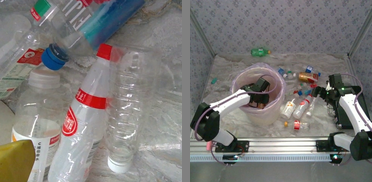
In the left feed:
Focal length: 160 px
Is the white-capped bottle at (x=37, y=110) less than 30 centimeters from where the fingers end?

yes

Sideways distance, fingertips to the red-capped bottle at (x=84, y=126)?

3.7 centimeters left

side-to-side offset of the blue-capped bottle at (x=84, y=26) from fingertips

3.2 centimeters left

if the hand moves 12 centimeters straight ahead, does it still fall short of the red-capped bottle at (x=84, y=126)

no

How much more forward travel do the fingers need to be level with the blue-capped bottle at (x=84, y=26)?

11.5 centimeters

